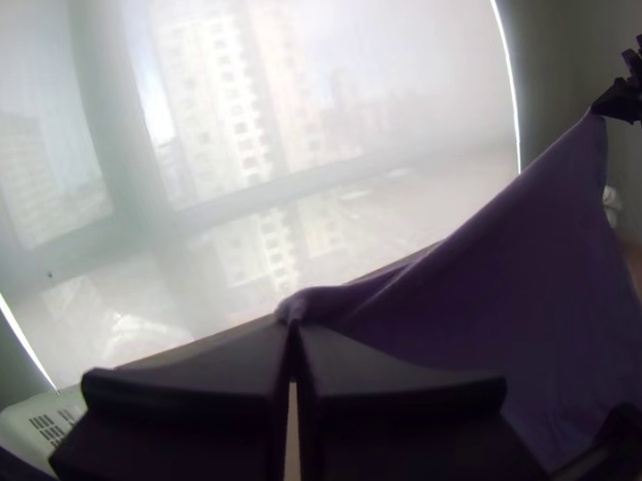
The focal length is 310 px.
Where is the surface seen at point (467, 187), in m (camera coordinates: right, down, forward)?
(0.526, -0.189, 1.000)

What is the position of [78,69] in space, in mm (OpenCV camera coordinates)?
(-556, -416, 470)

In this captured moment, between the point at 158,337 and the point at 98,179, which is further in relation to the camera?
the point at 158,337

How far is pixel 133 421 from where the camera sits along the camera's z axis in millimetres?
36

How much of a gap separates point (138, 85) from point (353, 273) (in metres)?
0.784

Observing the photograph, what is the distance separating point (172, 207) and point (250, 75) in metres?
0.372

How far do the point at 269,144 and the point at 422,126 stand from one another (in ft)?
1.549

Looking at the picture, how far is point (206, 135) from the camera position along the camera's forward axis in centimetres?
65.8

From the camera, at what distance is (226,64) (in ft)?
2.027

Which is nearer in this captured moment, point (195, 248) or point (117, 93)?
point (117, 93)

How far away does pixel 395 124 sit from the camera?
82.9 centimetres

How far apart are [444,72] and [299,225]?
2.254ft

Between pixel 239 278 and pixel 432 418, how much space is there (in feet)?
2.617

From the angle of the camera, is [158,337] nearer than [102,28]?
No

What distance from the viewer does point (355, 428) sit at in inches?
1.58

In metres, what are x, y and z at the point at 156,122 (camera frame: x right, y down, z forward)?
(-0.374, -0.278, 0.600)

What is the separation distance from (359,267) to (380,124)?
0.428 metres

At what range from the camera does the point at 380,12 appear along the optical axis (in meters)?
0.699

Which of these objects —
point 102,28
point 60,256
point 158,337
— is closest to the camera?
point 102,28

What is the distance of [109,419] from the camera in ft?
0.113

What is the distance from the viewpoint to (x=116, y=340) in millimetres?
697

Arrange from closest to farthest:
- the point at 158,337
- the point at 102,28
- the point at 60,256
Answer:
the point at 102,28
the point at 60,256
the point at 158,337

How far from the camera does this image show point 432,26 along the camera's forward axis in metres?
0.767
